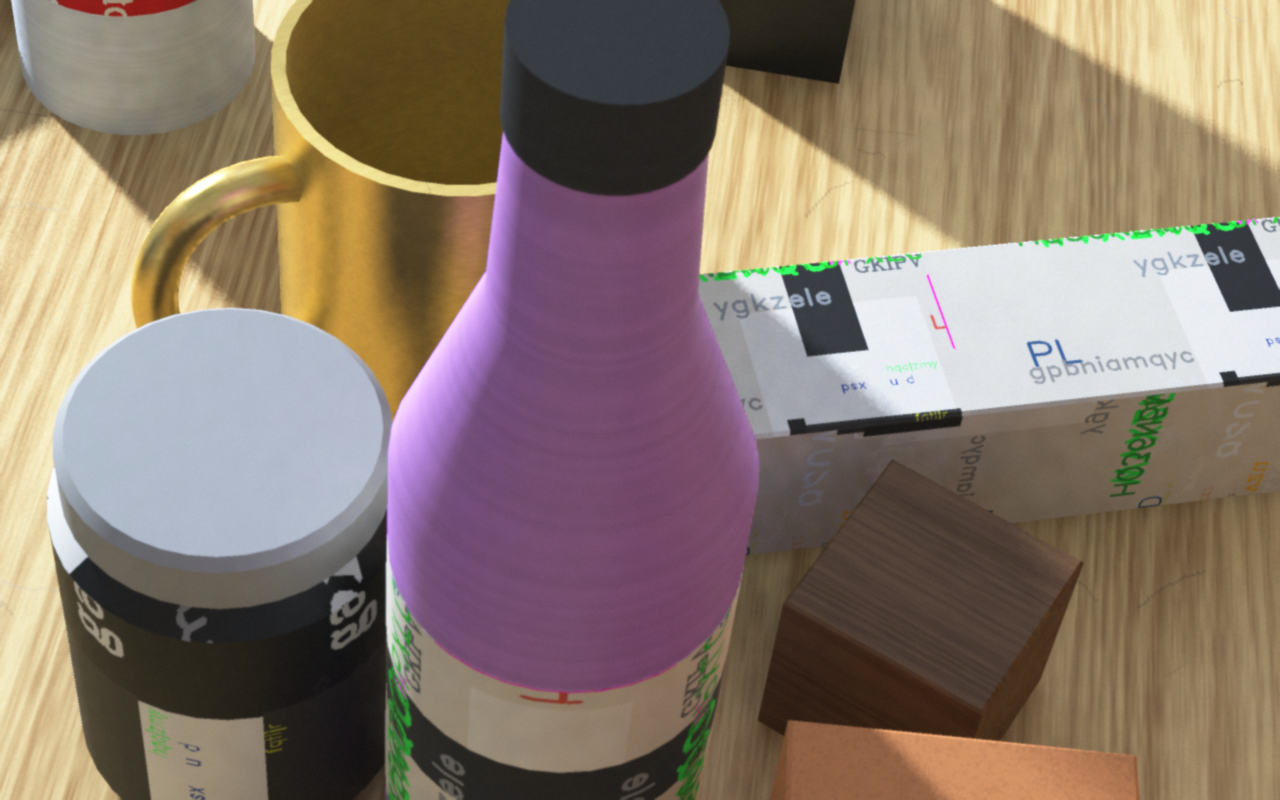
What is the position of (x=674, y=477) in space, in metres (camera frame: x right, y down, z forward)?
(0.005, 0.012, 0.382)

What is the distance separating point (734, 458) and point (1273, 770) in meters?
0.205

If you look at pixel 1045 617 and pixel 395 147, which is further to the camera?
pixel 395 147

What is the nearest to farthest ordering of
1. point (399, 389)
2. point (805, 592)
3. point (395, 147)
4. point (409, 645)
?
point (409, 645) → point (805, 592) → point (399, 389) → point (395, 147)

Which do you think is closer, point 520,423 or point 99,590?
point 520,423

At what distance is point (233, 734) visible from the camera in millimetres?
476

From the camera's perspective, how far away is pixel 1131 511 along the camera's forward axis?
58.6 cm

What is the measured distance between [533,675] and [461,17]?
0.209 meters

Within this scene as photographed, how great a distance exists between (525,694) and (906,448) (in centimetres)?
16.4

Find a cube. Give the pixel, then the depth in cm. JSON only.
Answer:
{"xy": [919, 618], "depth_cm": 50.6}

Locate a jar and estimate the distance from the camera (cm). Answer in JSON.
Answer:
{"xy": [226, 559], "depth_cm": 44.0}

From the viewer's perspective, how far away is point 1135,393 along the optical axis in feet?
1.808

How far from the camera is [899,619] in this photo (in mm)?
506

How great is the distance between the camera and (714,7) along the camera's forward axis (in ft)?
1.115

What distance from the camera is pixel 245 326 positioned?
47.3 cm

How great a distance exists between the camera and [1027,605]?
511mm

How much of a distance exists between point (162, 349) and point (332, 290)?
0.075 meters

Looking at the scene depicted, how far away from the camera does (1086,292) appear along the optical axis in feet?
1.865

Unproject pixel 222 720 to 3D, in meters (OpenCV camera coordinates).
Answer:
(-0.078, 0.060, 0.472)
